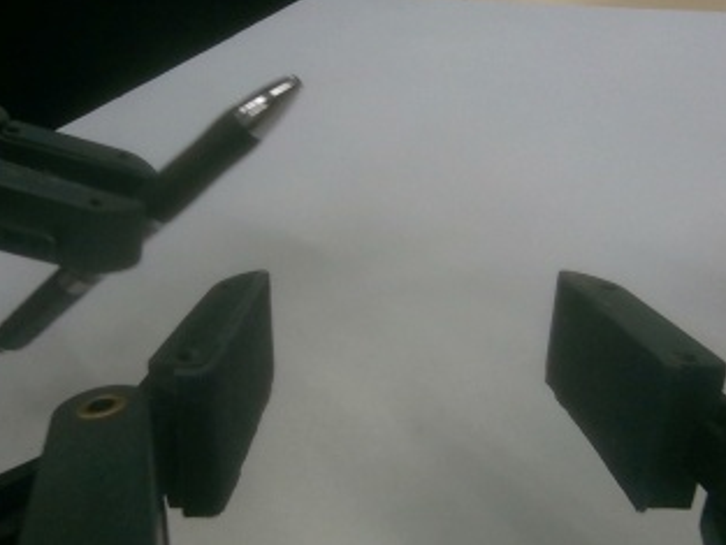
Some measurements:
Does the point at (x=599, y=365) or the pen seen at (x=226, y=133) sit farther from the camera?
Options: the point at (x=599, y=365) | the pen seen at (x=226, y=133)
the pen seen at (x=226, y=133)
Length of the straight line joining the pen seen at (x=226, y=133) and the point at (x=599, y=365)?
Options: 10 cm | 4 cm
10 cm
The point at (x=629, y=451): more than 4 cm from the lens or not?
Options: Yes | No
Yes
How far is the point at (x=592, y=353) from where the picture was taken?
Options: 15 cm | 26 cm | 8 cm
8 cm
